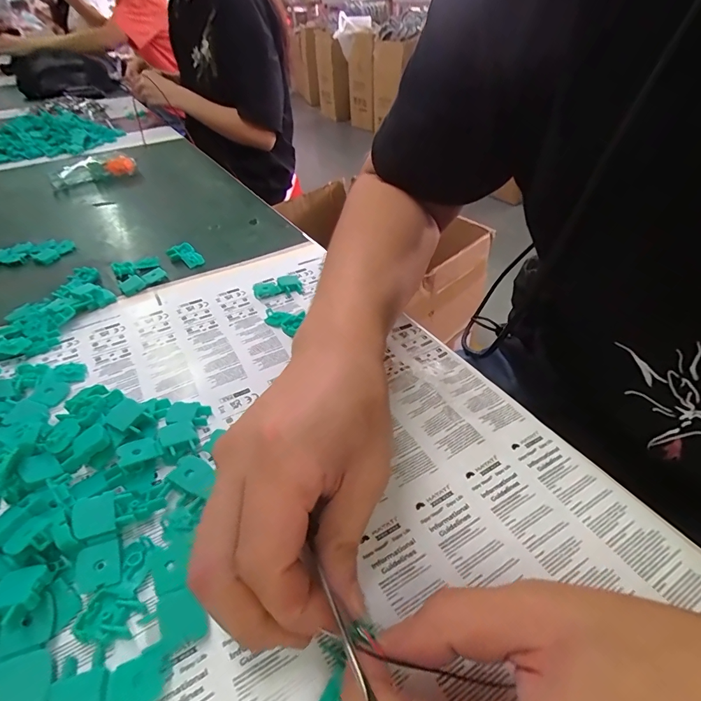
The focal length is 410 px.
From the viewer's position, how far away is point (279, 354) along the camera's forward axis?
12.31 inches

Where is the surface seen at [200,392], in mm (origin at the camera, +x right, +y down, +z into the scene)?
(-105, 29, 284)

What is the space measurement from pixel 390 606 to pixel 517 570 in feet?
0.205

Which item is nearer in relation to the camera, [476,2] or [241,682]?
[241,682]

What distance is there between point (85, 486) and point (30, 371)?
12.5 centimetres

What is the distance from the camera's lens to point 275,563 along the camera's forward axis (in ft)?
0.462

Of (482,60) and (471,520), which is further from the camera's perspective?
(482,60)

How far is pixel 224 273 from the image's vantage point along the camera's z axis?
1.351 feet

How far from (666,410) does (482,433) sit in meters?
0.101

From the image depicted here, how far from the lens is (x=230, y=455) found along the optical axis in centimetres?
16.2

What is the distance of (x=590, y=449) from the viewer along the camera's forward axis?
0.349m

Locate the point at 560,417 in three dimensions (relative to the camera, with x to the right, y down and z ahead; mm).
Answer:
(192, 62, 372)

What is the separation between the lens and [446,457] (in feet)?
0.787

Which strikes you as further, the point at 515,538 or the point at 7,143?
the point at 7,143

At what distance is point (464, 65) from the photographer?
0.288m

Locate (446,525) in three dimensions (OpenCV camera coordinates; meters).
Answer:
(0.050, 0.090, 0.210)

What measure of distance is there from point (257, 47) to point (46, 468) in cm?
118.4

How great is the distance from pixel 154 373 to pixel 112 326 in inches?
3.06

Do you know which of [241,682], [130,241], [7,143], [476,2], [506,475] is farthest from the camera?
[7,143]

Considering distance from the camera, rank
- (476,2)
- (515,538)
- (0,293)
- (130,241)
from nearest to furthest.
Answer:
1. (515,538)
2. (476,2)
3. (0,293)
4. (130,241)

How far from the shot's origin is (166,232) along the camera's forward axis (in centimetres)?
48.1

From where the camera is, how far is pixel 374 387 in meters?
0.194

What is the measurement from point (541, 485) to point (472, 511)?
1.67 inches
